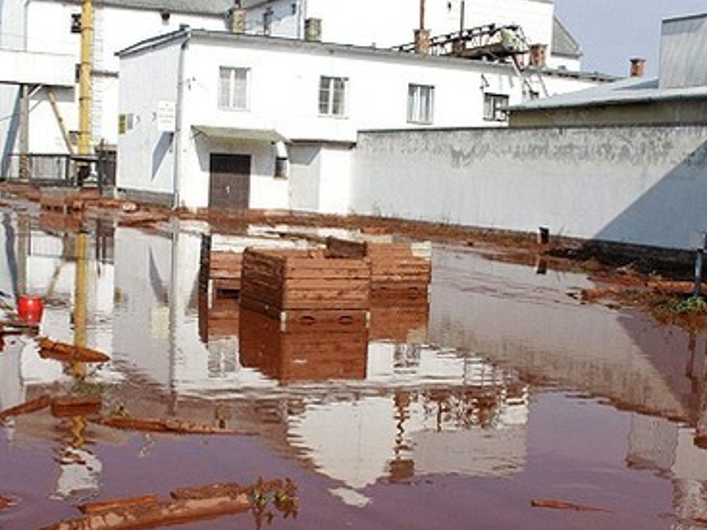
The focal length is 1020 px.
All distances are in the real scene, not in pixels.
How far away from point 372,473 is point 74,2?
5318 cm

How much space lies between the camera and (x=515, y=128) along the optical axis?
3107 cm

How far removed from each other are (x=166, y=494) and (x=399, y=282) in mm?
9895

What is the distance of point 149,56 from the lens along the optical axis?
40.4 m

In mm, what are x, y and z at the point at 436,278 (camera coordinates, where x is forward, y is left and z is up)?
(19682, -1580, -263)

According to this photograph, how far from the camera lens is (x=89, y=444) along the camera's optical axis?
691 centimetres

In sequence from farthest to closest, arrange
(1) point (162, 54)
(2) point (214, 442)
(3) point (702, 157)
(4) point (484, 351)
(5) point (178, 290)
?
(1) point (162, 54) → (3) point (702, 157) → (5) point (178, 290) → (4) point (484, 351) → (2) point (214, 442)

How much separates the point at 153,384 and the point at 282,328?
344 centimetres

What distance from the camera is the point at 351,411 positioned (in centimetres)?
839

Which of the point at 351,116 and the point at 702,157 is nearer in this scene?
the point at 702,157

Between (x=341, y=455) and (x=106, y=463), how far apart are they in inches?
63.5

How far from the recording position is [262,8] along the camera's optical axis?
53.4 meters

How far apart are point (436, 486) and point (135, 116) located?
122 feet

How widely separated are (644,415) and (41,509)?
558cm

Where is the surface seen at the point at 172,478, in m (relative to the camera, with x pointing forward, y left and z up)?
(6.22, 1.12, -1.32)

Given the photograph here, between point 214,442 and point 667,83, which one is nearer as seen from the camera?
point 214,442

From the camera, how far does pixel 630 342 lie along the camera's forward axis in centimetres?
1322

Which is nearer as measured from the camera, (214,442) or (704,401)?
(214,442)

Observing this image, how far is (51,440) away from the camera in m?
6.93

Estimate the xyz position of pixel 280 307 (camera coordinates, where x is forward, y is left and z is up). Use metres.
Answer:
(12.46, 0.90, -0.52)

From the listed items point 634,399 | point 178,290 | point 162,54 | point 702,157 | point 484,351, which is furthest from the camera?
point 162,54

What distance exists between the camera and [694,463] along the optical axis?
7492 millimetres

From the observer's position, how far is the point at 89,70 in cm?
4552
